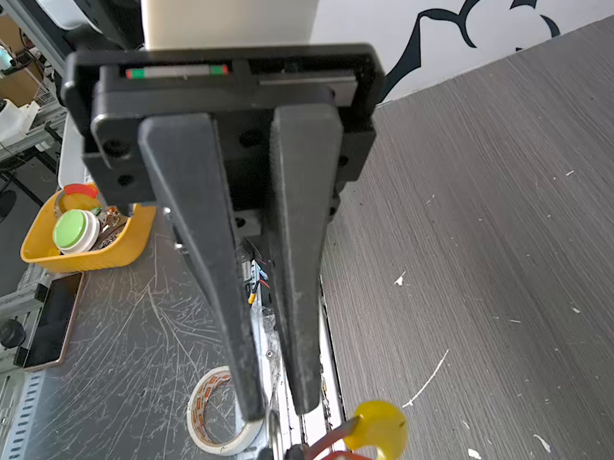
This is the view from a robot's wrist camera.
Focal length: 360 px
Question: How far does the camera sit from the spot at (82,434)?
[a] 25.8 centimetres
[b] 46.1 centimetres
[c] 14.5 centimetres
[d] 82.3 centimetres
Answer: b

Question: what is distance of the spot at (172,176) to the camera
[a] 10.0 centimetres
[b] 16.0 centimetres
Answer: a

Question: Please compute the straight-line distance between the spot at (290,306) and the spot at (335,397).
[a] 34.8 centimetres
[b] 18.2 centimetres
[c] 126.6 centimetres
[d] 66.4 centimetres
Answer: a

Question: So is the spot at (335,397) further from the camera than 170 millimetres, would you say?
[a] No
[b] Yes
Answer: b

